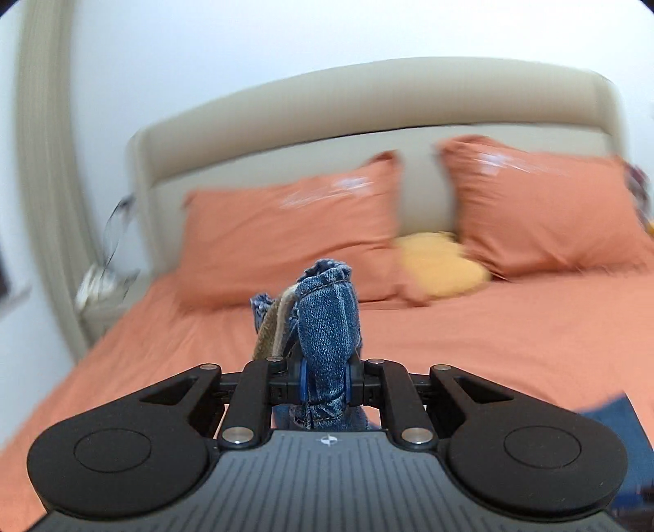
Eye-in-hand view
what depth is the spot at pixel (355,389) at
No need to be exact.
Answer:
By my estimate, the spot at pixel (355,389) is 10 centimeters from the camera.
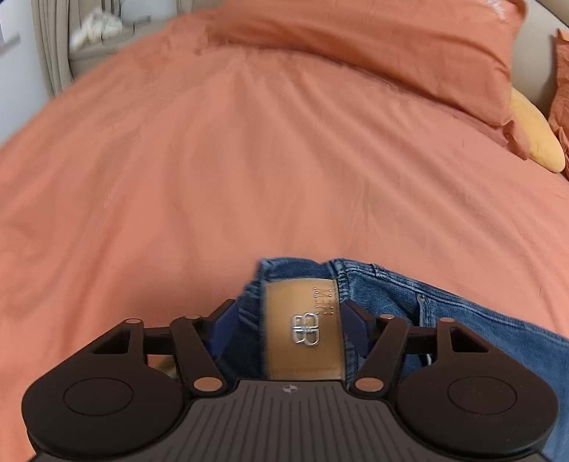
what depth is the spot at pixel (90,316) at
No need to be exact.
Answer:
By my estimate, the spot at pixel (90,316) is 19 centimeters from the camera.
